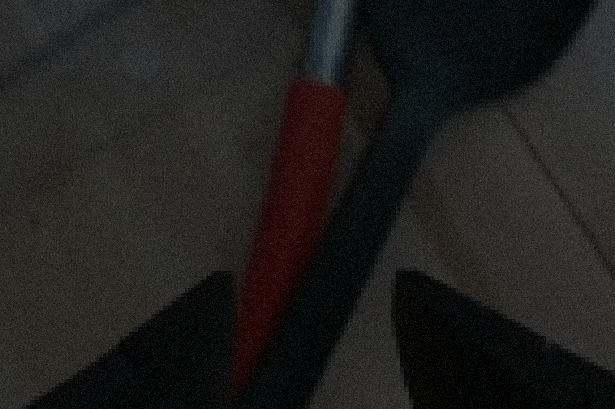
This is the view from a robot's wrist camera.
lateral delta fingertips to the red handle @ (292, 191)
left: 0.005m
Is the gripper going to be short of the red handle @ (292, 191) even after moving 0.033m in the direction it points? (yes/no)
yes
